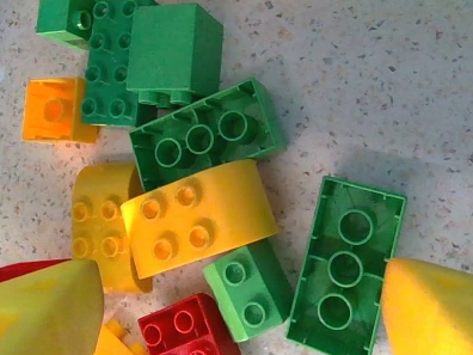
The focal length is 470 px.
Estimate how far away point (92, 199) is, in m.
0.219
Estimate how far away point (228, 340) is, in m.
0.198
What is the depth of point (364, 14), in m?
0.207
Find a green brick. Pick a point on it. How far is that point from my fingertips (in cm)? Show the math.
Where the fingertips would meet: pixel (241, 283), depth: about 9.3 cm
Green brick: pixel (346, 270), depth: about 17.9 cm
Forward = object depth - fingertip depth = 17.9 - 9.3 = 8.6 cm
Right of the fingertips: about 4.2 cm
Down from the fingertips: about 2.7 cm
Straight-line distance = sqrt(forward^2 + right^2 + down^2) = sqrt(8.6^2 + 4.2^2 + 2.7^2) = 9.9 cm
